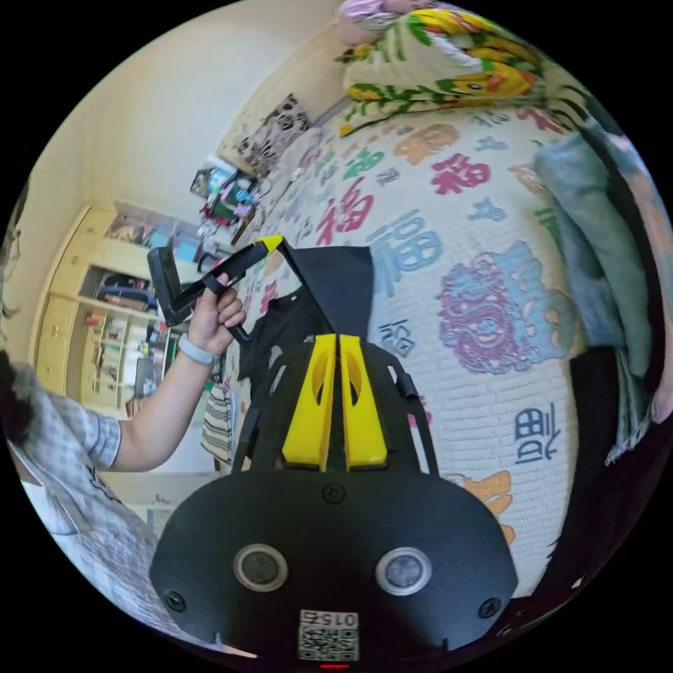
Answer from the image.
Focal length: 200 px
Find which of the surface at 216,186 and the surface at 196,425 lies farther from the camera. surface at 196,425
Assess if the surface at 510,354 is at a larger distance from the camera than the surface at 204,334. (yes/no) No
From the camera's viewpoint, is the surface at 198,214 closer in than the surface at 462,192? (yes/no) No
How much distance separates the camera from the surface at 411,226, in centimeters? 25
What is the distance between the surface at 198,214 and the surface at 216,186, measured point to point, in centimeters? 68
